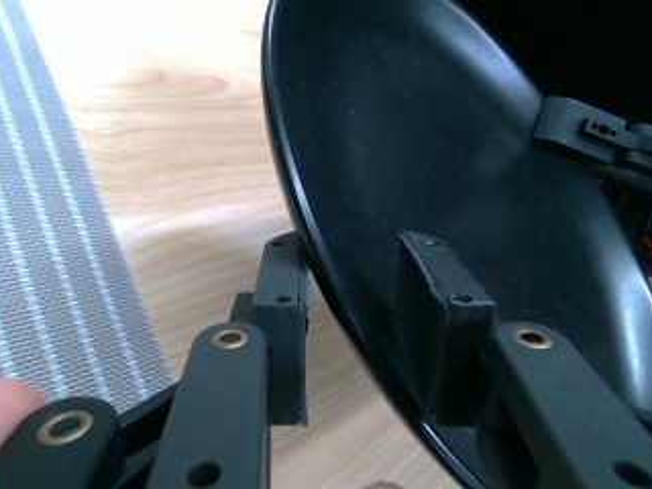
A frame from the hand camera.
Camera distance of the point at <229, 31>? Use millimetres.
It's roughly 324 millimetres from the lens.
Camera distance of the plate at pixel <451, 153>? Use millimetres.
It's roughly 203 millimetres from the lens.
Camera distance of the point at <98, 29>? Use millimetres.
It's roughly 246 millimetres from the lens.
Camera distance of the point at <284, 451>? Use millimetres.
It's roughly 190 millimetres from the lens.
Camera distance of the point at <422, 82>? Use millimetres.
It's roughly 207 millimetres from the lens.
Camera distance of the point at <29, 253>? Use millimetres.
It's roughly 166 millimetres from the lens.
